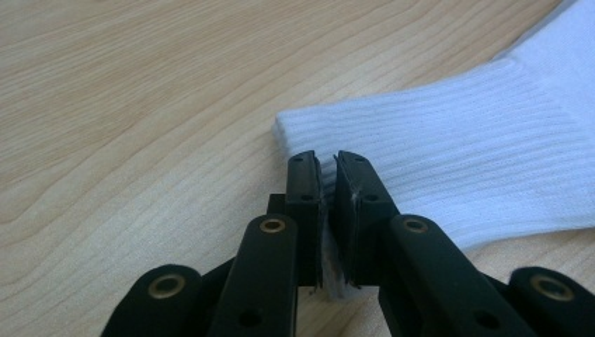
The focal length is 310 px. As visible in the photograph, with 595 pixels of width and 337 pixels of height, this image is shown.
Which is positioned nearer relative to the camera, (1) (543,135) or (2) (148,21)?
(1) (543,135)

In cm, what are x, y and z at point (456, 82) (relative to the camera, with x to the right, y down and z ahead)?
(6.8, -3.7, 13.0)

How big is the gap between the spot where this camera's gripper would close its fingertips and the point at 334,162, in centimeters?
1.3

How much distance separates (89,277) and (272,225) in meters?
0.084

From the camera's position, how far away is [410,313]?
6.1cm

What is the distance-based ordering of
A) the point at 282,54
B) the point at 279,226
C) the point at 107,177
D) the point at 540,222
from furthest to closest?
the point at 282,54 → the point at 107,177 → the point at 540,222 → the point at 279,226

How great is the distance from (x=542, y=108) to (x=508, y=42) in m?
0.055

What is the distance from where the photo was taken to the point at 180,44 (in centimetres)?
15.8

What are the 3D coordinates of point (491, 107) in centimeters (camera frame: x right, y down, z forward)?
(7.8, -2.5, 12.1)

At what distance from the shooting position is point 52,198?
0.124m

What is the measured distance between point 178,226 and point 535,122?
0.467 feet

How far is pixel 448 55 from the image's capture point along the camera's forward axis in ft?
0.497

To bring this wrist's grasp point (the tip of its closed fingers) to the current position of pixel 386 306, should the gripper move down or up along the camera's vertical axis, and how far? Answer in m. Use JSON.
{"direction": "down", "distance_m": 0.026}

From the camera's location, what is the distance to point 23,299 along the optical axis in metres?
0.108

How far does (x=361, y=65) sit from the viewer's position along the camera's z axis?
0.150 meters

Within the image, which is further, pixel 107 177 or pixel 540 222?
pixel 107 177

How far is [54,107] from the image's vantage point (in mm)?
143

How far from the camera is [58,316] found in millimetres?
106

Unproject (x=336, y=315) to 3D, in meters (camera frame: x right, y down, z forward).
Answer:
(0.013, 0.050, 0.103)

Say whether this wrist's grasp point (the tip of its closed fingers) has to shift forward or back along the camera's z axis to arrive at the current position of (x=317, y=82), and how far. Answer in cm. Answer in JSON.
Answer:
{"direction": "forward", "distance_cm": 3.3}

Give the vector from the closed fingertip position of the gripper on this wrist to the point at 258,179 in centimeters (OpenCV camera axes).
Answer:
(-2.6, -0.3, 1.2)

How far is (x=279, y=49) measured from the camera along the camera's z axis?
15.5 cm

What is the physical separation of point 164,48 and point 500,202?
16.5cm

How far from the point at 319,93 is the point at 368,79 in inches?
0.99

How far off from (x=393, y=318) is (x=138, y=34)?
0.177 metres

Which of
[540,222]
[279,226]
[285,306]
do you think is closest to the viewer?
[285,306]
